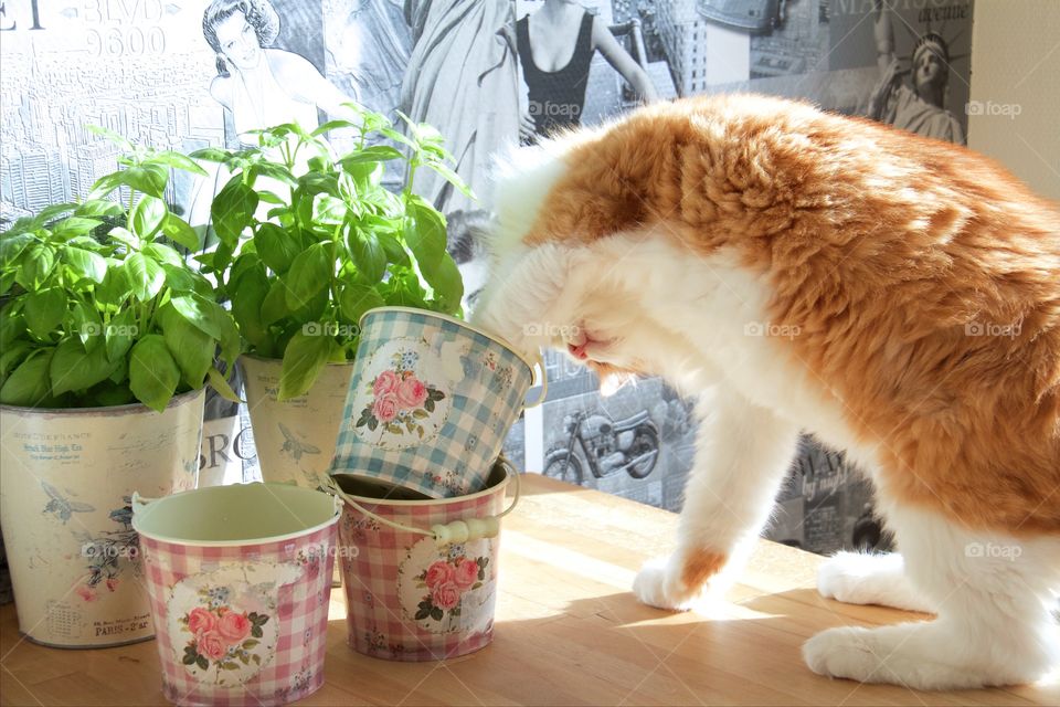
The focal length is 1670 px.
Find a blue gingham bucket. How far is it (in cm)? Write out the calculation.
Position in the image: (428, 402)
Edge pixels: (364, 475), (486, 334)
Size in pixels = √((486 − 364)² + (475 − 334)²) = 186 px
True size ≈ 10.7 cm
Depth = focal length × true size / size in pixels = 1670 × 10.7 / 186 = 96.1 cm
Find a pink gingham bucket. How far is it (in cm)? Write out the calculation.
Position in the image: (421, 568)
Edge pixels: (396, 658), (498, 460)
Size in pixels = √((498 − 396)² + (658 − 460)²) = 223 px
True size ≈ 13.0 cm
Depth = focal length × true size / size in pixels = 1670 × 13.0 / 223 = 97.4 cm
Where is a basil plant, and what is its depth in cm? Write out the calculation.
Position in the image: (327, 239)
Edge pixels: (245, 345), (420, 124)
Size in pixels = √((420 − 245)² + (345 − 124)²) = 282 px
True size ≈ 17.3 cm
Depth = focal length × true size / size in pixels = 1670 × 17.3 / 282 = 102.5 cm
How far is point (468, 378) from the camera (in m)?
0.956
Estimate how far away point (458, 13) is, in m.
1.260
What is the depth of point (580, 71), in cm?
134.5
